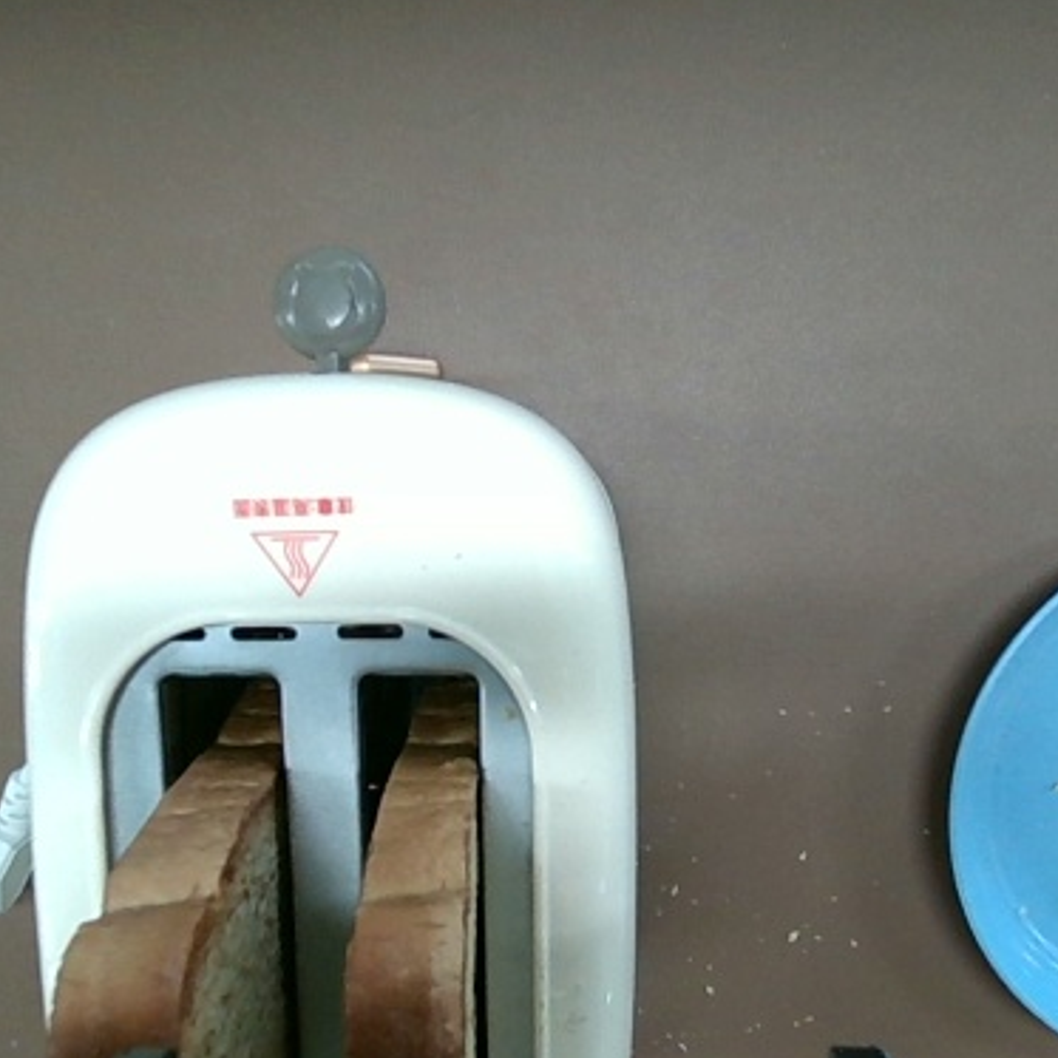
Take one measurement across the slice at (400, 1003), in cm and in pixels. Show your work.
Physical size ~ 2.0 cm
Opposite edges: (348, 1003), (475, 1004)
Size in pixels = sqrt((475 - 348)**2 + (1004 - 1003)**2) = 127 px
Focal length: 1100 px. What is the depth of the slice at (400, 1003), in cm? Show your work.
Distance from the camera = focal length * physical size / size in pixels = 1100 * 2.0 / 127 = 17.3 cm
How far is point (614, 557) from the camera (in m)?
0.23
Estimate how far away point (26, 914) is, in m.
0.40
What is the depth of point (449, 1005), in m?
0.17
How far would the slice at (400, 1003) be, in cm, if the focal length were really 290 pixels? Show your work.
Distance from the camera = focal length * physical size / size in pixels = 290 * 2.0 / 127 = 4.6 cm
